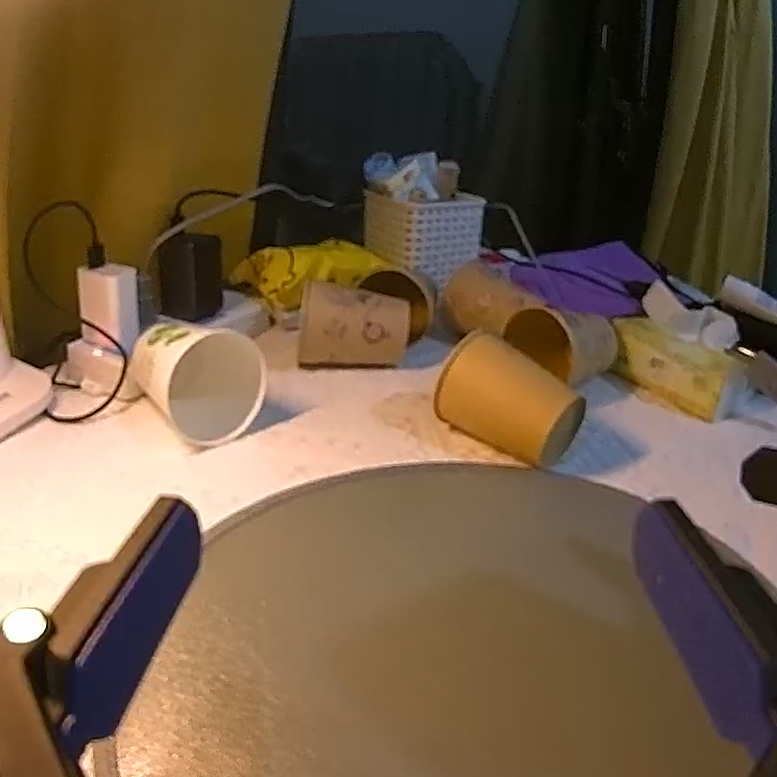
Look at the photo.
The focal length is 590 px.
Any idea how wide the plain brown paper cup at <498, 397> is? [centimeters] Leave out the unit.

5.8

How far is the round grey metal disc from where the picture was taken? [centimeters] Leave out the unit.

17.9

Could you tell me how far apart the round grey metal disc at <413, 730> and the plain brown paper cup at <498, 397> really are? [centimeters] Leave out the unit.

20.9

